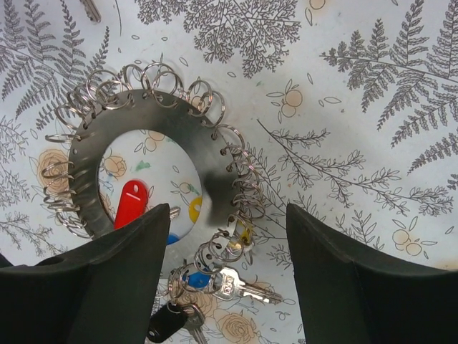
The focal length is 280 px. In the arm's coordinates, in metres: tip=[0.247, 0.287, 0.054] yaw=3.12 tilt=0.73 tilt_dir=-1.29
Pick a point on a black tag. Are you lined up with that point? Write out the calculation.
Black tag: at (169, 319)
Where the gripper would land if lowered vertically: (242, 194)
Gap right in the image ≈ -0.061 m
Gap up in the image ≈ -0.107 m
Image right, in the arm's axes = (cos(yaw), sin(yaw)) = (cos(3.12), sin(3.12)) = (-1.000, 0.022)
Image up, in the arm's axes = (-sin(yaw), cos(yaw)) = (-0.022, -1.000)
Move = gap right * image right + gap up * image up = -0.061 * (-1.000, 0.022) + (-0.107) * (-0.022, -1.000) = (0.063, 0.106) m
Goal = tip + move = (0.247, 0.287) + (0.063, 0.106) = (0.310, 0.393) m
Length of the move = sqrt(0.063^2 + 0.106^2) = 0.123 m
Lined up (within 0.02 m)? 0.123 >= 0.02, so no
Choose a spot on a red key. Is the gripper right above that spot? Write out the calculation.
Red key: at (134, 195)
Where the gripper would land if lowered vertically: (242, 194)
Gap right in the image ≈ -0.082 m
Gap up in the image ≈ -0.006 m
Image right, in the arm's axes = (cos(yaw), sin(yaw)) = (cos(3.12), sin(3.12)) = (-1.000, 0.022)
Image up, in the arm's axes = (-sin(yaw), cos(yaw)) = (-0.022, -1.000)
Move = gap right * image right + gap up * image up = -0.082 * (-1.000, 0.022) + (-0.006) * (-0.022, -1.000) = (0.082, 0.004) m
Goal = tip + move = (0.247, 0.287) + (0.082, 0.004) = (0.329, 0.291) m
Length of the move = sqrt(0.082^2 + 0.004^2) = 0.082 m
Lined up (within 0.02 m)? 0.082 >= 0.02, so no
